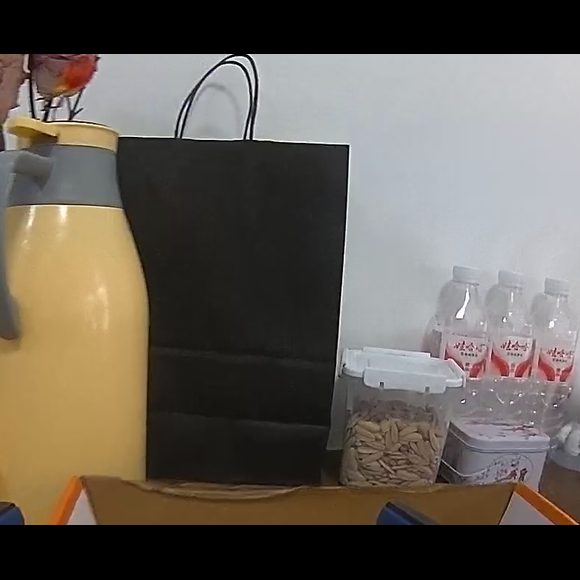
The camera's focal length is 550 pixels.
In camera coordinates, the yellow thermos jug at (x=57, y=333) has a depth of 35.3 cm.
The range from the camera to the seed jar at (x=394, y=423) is 50.8 cm.
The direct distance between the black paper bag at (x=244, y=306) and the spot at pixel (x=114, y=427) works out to 17.5 cm.
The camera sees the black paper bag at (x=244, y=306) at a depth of 51.1 cm.
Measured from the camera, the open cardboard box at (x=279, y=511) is 35.2 cm away.
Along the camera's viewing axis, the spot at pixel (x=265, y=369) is 51.2 cm out.
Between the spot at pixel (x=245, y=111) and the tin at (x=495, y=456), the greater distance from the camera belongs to the spot at pixel (x=245, y=111).
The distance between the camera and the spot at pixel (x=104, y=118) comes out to 58.7 cm.
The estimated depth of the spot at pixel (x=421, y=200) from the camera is 63.3 cm.
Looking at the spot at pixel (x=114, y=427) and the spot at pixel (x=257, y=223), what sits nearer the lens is the spot at pixel (x=114, y=427).
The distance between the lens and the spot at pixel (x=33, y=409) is 35.1 cm.
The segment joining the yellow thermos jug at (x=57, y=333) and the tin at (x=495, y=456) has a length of 43.0 cm.
